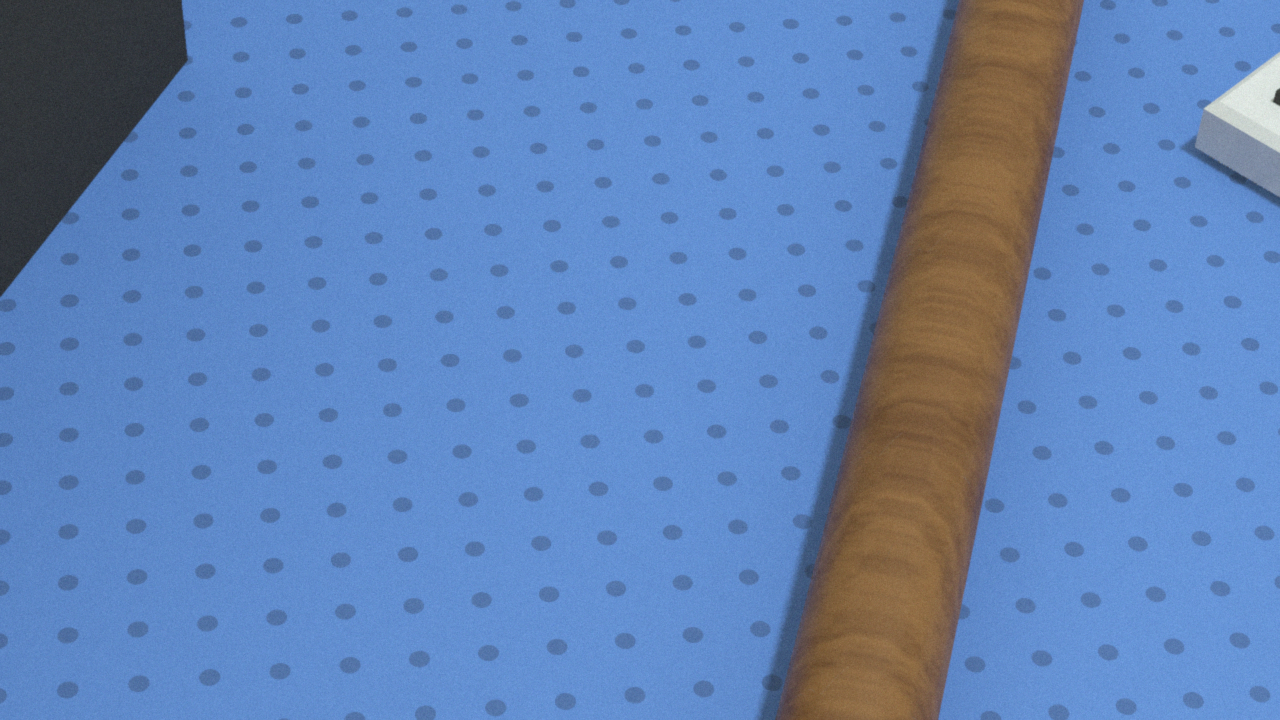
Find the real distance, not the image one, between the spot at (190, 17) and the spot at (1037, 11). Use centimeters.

17.5

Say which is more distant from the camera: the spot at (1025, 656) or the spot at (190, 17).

spot at (190, 17)

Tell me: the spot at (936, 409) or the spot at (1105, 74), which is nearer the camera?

spot at (936, 409)

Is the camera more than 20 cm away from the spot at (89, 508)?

yes

